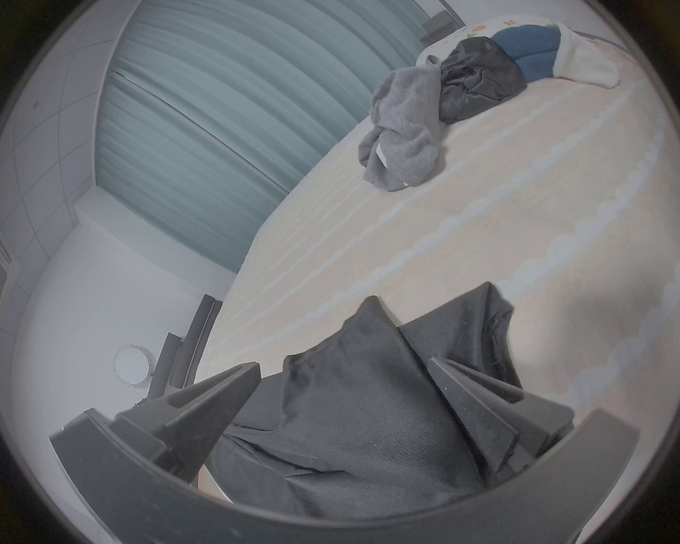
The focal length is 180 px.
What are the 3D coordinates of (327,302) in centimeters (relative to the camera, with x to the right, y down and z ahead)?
(-1.5, 3.8, 23.1)

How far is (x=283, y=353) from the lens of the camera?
0.246 meters

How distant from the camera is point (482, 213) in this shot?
0.424ft

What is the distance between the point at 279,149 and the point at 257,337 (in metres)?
1.408

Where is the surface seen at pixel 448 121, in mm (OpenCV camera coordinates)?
(177, -245, 218)

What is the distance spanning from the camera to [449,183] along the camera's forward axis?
172 millimetres

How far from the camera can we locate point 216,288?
2.173 metres

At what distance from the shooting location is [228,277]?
235.3 centimetres

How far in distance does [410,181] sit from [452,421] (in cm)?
24.1

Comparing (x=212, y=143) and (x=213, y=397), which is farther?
(x=212, y=143)

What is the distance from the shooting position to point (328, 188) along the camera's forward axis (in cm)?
51.0

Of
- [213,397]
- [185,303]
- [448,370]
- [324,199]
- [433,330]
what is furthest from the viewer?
[185,303]

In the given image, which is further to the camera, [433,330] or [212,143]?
[212,143]

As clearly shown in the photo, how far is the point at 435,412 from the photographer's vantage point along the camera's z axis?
0.261 feet

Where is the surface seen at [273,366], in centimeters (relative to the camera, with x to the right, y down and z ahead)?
(-9.9, 14.1, 24.8)

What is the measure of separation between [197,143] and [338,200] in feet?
5.470

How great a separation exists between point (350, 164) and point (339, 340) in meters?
0.492

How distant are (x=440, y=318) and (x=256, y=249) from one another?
1011 millimetres

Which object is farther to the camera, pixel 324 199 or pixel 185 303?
pixel 185 303

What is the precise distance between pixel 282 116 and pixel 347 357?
59.85 inches

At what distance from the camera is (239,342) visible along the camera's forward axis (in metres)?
0.426

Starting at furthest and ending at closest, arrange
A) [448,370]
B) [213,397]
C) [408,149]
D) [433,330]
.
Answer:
1. [408,149]
2. [433,330]
3. [448,370]
4. [213,397]

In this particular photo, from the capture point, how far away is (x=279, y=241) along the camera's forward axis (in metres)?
0.613
